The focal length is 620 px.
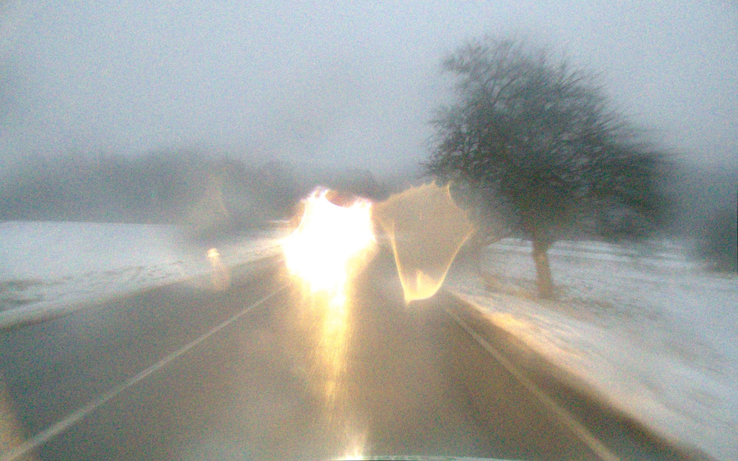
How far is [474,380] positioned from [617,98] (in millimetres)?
12484

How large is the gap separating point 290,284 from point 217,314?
566 centimetres

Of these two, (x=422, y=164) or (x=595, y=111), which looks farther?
(x=422, y=164)

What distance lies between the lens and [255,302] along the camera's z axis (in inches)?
531

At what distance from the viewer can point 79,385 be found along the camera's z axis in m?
6.29

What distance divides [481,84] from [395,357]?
1458 centimetres

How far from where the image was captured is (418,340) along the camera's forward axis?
8743mm

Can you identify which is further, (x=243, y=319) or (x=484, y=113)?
(x=484, y=113)

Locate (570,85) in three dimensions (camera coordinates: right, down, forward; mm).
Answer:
(6122, -4234, 19466)

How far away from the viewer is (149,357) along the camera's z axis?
300 inches

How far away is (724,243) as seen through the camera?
71.4 meters

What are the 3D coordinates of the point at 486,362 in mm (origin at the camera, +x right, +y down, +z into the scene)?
(1314, 1528, 7309)

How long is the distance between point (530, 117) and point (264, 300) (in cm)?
1038

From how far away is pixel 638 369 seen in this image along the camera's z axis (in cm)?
757

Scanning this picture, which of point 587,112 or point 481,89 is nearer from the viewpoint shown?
point 587,112

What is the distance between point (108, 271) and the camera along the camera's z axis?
78.8 ft

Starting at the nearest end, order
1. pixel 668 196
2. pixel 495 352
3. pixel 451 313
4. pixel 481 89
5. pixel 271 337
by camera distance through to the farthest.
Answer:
pixel 495 352
pixel 271 337
pixel 451 313
pixel 668 196
pixel 481 89

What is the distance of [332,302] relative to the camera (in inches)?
523

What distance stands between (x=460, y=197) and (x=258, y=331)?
74.4ft

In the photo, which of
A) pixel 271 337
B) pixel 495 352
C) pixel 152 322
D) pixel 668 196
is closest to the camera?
pixel 495 352

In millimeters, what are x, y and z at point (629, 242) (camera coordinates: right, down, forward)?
(8859, 516, 21621)

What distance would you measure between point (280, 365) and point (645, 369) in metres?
4.53

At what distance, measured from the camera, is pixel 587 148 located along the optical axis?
17747 mm
